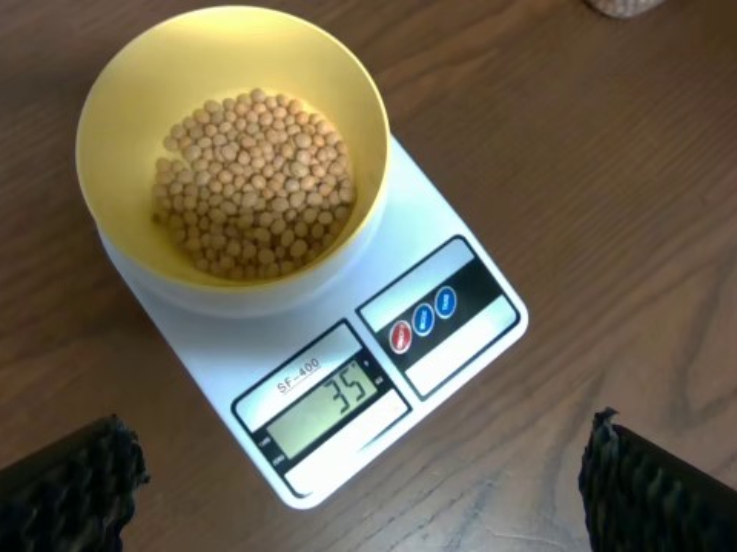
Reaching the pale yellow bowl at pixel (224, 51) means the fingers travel 6.1 centimetres left, 6.5 centimetres up and 16.7 centimetres forward.
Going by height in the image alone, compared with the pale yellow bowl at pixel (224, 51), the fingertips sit lower.
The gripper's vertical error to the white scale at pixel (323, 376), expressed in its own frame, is 7.4 centimetres down.
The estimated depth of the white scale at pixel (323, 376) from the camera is 23.6 centimetres.
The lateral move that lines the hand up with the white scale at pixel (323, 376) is 2.0 centimetres left.
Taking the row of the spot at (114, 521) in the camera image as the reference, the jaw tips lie above it.
